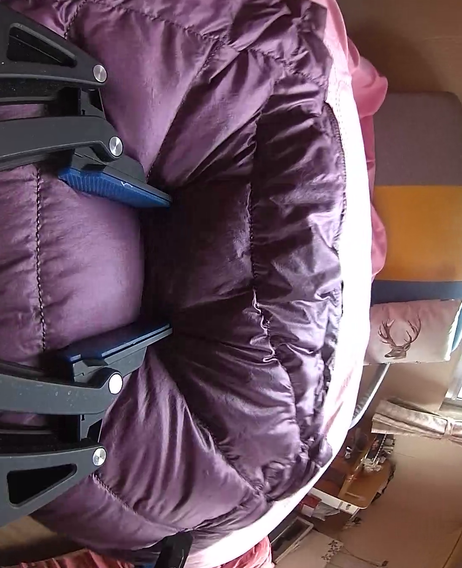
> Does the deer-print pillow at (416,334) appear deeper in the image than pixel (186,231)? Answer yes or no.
Yes.
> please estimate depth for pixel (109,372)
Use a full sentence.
The range from the camera to pixel (109,372) is 7.1cm.
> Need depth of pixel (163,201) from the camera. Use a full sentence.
Along the camera's viewing axis, pixel (163,201) is 10.3cm out.
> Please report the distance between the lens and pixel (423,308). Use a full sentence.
Along the camera's viewing axis, pixel (423,308) is 86.2cm out.
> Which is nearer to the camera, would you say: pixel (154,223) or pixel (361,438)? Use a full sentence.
Measured from the camera, the closer of pixel (154,223) and pixel (361,438) is pixel (154,223).
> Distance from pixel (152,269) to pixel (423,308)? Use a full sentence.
The distance of pixel (423,308) from pixel (152,269) is about 112.5cm.
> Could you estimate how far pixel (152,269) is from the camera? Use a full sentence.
The image puts pixel (152,269) at a depth of 11.4cm.
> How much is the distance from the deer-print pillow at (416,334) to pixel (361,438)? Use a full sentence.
The distance of the deer-print pillow at (416,334) from pixel (361,438) is about 122.7cm.
